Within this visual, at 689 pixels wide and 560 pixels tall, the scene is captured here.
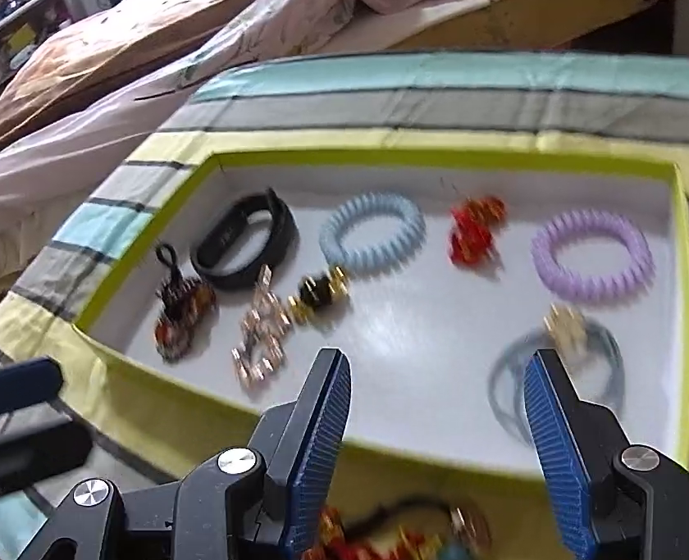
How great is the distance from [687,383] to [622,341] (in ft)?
0.157

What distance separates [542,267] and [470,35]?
2.556ft

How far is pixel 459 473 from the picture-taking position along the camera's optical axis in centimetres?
14.6

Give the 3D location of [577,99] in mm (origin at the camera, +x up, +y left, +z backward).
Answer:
(118, -150, -291)

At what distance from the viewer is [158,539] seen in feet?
0.237

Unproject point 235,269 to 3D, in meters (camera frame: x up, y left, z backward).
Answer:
(0.005, 0.056, -0.255)

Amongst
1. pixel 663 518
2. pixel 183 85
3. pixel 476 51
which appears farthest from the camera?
pixel 183 85

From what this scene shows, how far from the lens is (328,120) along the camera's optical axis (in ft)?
1.195

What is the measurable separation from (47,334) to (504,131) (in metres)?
0.326

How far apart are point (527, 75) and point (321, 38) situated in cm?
53.4

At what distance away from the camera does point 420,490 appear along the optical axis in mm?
169

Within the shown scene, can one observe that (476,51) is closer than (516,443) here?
No

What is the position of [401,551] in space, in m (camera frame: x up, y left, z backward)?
(-0.090, -0.015, -0.149)

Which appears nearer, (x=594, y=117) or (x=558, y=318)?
(x=558, y=318)

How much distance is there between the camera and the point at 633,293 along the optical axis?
18.8 centimetres

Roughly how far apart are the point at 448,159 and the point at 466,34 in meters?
0.718

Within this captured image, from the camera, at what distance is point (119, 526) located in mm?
71

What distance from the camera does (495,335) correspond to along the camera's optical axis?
19.9 centimetres

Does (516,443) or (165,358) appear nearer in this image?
(516,443)

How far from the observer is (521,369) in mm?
185

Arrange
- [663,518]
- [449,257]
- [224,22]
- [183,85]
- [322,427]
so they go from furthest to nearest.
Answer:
[224,22]
[183,85]
[449,257]
[322,427]
[663,518]

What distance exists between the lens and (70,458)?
0.441 feet

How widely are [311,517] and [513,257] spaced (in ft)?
0.563
